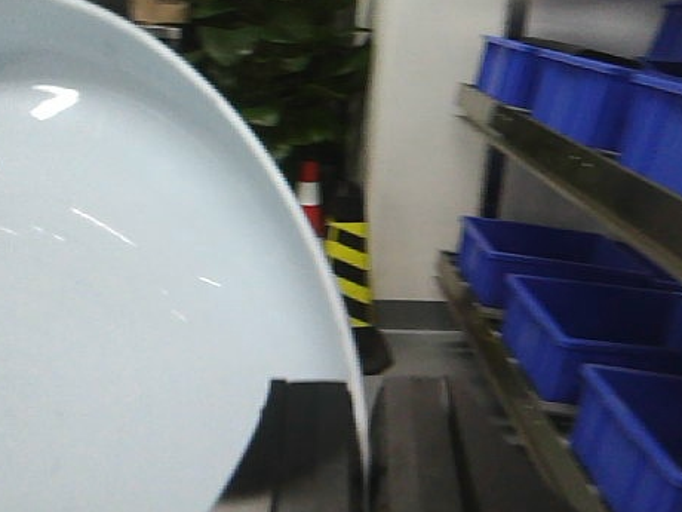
Where in the image do you see the large round pale-blue glazed plate, and how far from the camera (in millimeters)?
77,310, 163 millimetres

How far off is point 458,204 from whoever took this picture?
About 2530 millimetres

Using depth, how far is point 338,469 from point 518,260?
About 2000 millimetres

